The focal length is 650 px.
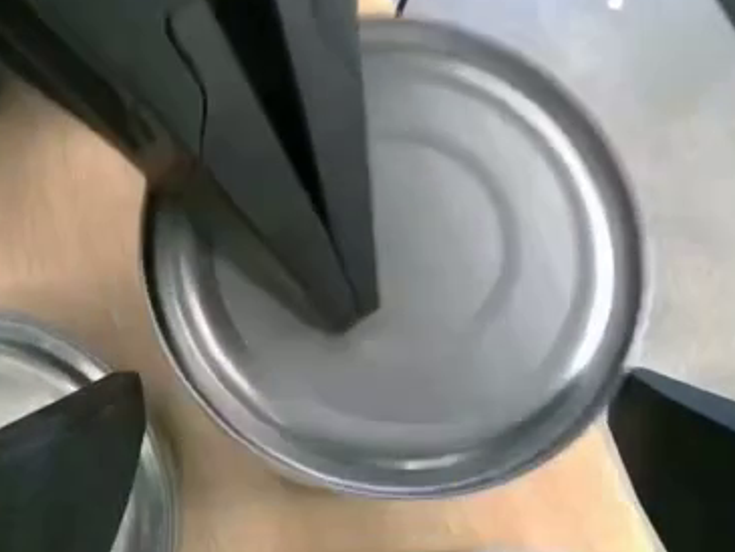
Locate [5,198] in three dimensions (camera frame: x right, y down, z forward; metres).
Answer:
(-0.096, -0.021, 0.166)

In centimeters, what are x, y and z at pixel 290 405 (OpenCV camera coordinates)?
(-1.3, 2.1, 10.6)

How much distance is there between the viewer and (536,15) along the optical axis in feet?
4.915

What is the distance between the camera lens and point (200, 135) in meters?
0.095

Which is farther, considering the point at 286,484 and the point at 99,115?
the point at 286,484

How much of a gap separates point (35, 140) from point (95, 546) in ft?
0.412

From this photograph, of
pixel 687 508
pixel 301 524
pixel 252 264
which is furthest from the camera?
pixel 301 524

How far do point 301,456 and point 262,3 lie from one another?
70mm

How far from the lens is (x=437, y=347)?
0.111m

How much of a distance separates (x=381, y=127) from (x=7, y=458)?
77 mm

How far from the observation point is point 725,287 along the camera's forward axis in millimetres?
1370

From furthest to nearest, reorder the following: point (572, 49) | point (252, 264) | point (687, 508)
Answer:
point (572, 49)
point (252, 264)
point (687, 508)

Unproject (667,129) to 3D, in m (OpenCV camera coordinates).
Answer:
(0.646, -0.316, 1.463)

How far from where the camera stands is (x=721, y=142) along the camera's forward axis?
1477mm

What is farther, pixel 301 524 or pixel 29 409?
pixel 301 524

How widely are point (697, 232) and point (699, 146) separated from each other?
0.206 meters

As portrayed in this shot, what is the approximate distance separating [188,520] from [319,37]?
0.115m

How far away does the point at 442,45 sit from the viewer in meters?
0.113

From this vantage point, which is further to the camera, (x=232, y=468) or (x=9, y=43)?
(x=232, y=468)

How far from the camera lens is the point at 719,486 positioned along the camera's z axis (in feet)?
0.276

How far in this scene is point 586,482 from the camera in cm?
16.9

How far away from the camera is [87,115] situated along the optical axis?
0.099 metres

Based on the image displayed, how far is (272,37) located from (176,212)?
3.3 centimetres
